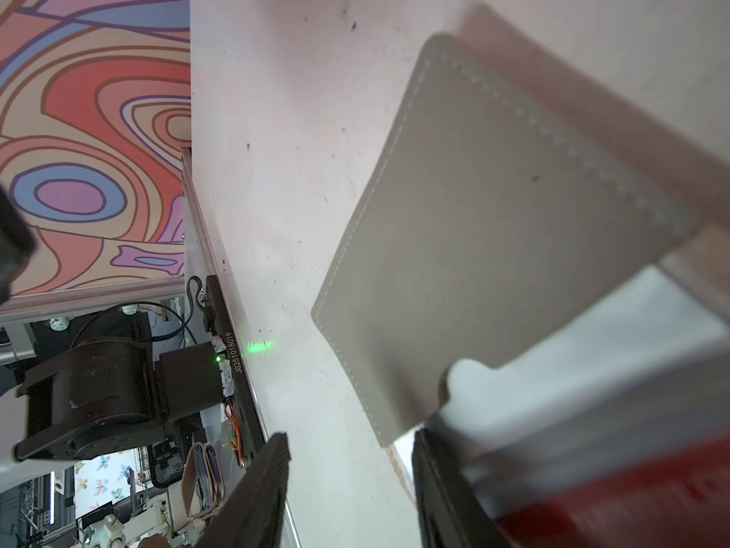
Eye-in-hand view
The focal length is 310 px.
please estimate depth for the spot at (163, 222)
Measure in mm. Roughly 519 millimetres.
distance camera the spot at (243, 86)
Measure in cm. 19.4 centimetres, roughly.
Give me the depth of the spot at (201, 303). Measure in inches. Its depth is about 14.5 inches.
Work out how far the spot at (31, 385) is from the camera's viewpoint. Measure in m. About 0.233 metres from the camera.
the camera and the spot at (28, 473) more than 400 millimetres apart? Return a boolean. False
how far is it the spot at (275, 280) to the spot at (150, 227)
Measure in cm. 45.4 centimetres
